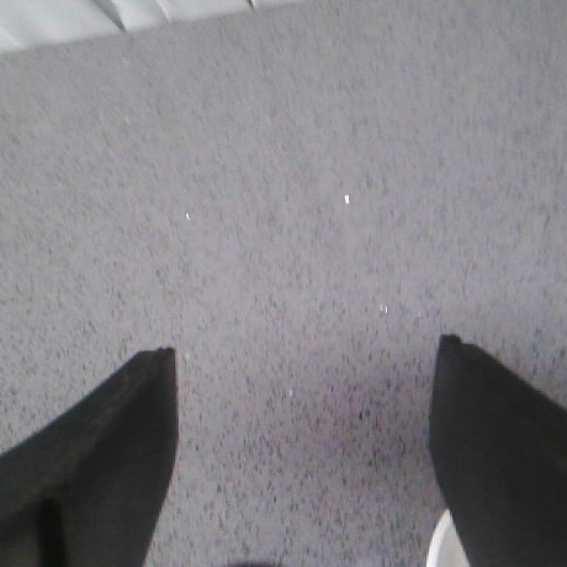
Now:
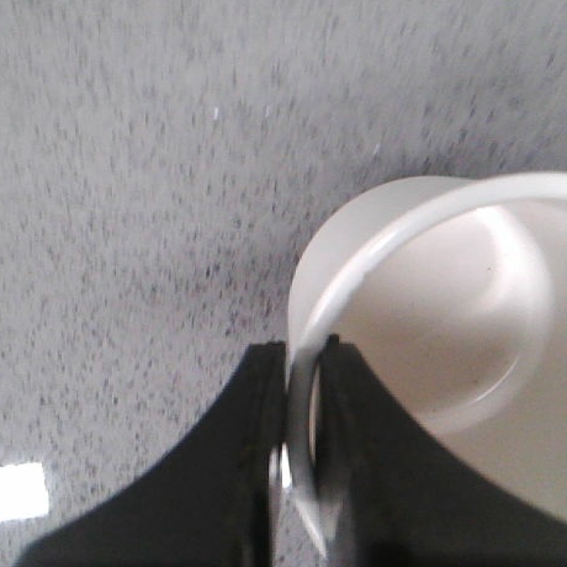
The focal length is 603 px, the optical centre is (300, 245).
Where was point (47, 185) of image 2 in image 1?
[258, 341]
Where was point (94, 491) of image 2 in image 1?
out of view
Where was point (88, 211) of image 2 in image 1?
[284, 363]
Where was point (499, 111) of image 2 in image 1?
out of view
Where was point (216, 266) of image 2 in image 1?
[370, 418]
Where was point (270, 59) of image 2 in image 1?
[427, 283]
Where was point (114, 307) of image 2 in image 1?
[290, 435]
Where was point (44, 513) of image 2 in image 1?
out of view
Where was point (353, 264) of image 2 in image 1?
moved
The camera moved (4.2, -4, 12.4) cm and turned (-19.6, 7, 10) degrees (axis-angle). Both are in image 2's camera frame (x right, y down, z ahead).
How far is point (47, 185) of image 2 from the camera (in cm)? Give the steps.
Same point in image 1: (258, 341)
Lens distortion: small
Corrected for the turn = (258, 341) rotated by (19.6, -7, -10) degrees = (182, 146)
Disparity in x = 182 − 47 = 135 px
Pixels from centre = 182 − 300 = -118 px
Depth = (focal length × move right − pixels from centre × move ahead) / disparity = (603 × 4.2 − (-118) × 12.4) / 135 = (2532.6 − (-1463.2)) / 135 = 3995.8 / 135 = 29.6 cm
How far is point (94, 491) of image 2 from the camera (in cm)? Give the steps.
Same point in image 1: out of view, so can't triangulate
Estimated depth ≈ 28.1 cm
